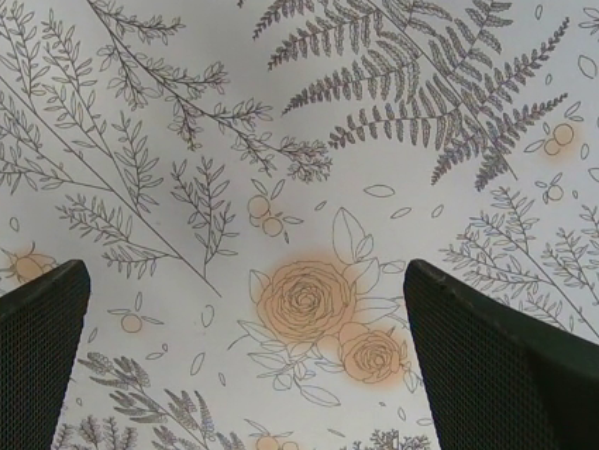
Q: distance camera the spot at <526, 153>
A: It's 0.229 m away.
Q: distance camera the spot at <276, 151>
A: It's 0.219 m away.
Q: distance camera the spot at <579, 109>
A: It's 0.225 m away.
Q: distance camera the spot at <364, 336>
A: It's 0.252 m away.
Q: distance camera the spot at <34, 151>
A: It's 0.210 m away.
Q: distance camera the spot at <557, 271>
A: It's 0.249 m away.
